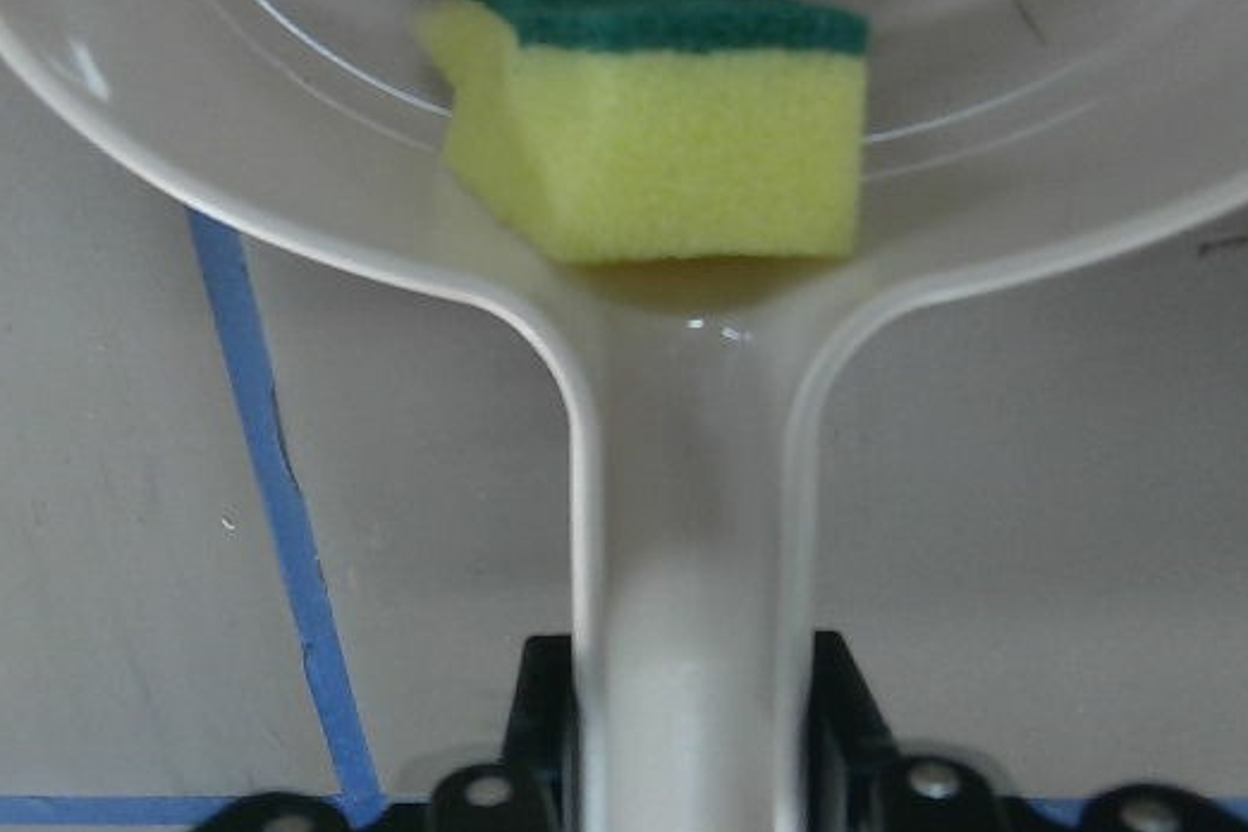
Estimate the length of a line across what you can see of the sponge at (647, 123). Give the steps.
Real size ≈ 5.9 cm
Endpoints: (455, 107), (860, 142)
Size in the image = √((860 - 455)² + (142 - 107)²) = 407 px
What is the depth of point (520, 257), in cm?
15.1
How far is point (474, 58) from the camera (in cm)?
16.3
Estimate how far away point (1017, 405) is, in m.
0.228
